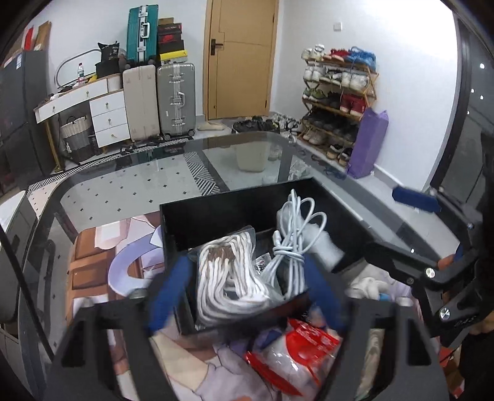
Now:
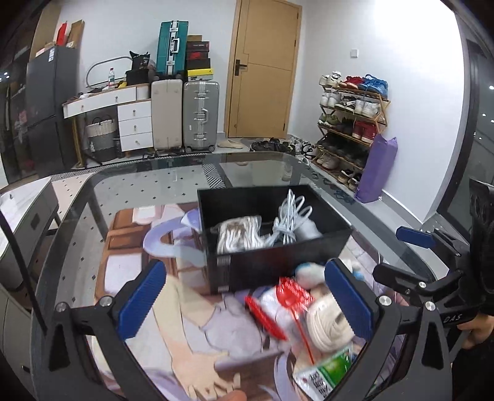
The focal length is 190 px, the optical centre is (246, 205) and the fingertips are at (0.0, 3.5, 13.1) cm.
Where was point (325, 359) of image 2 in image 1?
out of view
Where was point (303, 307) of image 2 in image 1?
[323, 359]
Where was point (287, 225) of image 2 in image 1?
[294, 245]
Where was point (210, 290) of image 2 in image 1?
[197, 346]
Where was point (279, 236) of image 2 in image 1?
[283, 259]
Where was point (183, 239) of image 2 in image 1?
[155, 269]
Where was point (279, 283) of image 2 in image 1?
[289, 330]
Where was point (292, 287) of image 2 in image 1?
[306, 333]
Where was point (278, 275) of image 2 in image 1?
[285, 316]
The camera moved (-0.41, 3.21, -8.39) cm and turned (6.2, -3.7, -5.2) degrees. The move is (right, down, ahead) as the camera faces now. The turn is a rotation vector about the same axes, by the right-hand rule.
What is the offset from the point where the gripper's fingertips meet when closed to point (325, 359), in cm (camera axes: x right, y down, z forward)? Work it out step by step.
Same point in image 1: out of view, so can't triangulate
Depth by eye ≈ 13.6 cm
Right of the camera ≈ 8.3 cm
Down from the camera ≈ 16.2 cm
From the fingertips = (right, down, depth) − fingertips = (8.3, 16.2, 13.6) − (0.0, 3.5, 13.1) = (8.3, 12.7, 0.5) cm
Would closing now pinch that exact spot? no
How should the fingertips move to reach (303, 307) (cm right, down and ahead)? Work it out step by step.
Same point in image 1: (323, 359)
Lens distortion: too large to triangulate
Depth by eye ≈ 17.1 cm
Right of the camera ≈ 6.0 cm
Down from the camera ≈ 10.7 cm
From the fingertips = (right, down, depth) − fingertips = (6.0, 10.7, 17.1) − (0.0, 3.5, 13.1) = (6.0, 7.2, 4.0) cm
Would closing now pinch that exact spot? no
